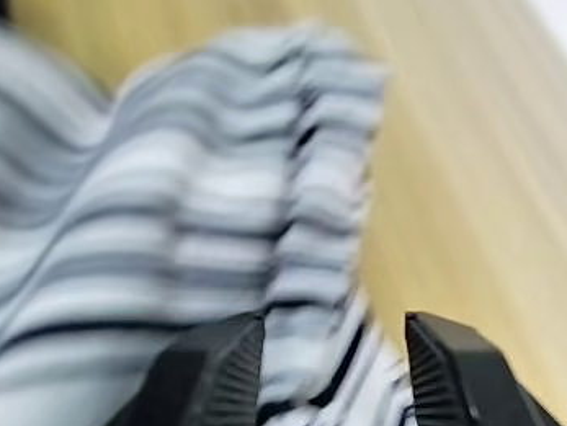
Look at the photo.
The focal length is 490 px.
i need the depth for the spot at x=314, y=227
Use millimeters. Approximately 140 mm.
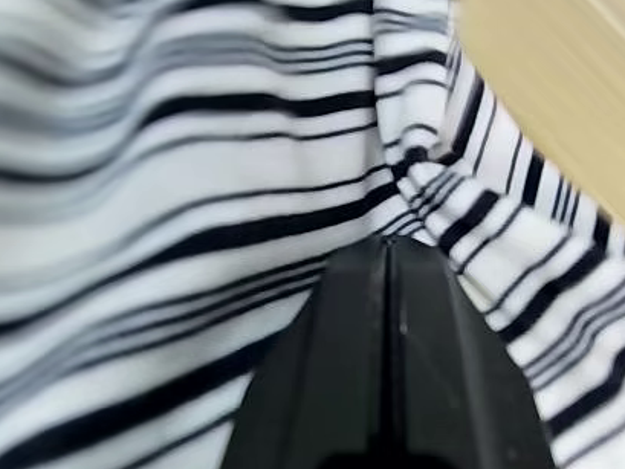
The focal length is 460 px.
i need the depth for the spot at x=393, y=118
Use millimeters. Approximately 112 mm.
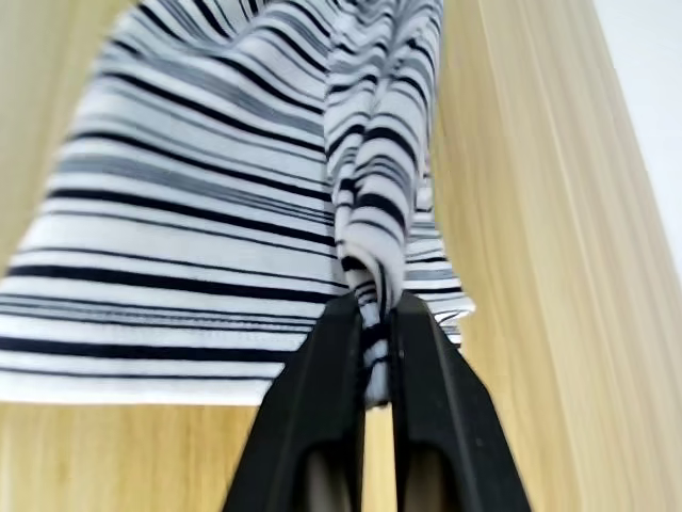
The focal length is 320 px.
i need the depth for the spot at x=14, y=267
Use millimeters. Approximately 110 mm.
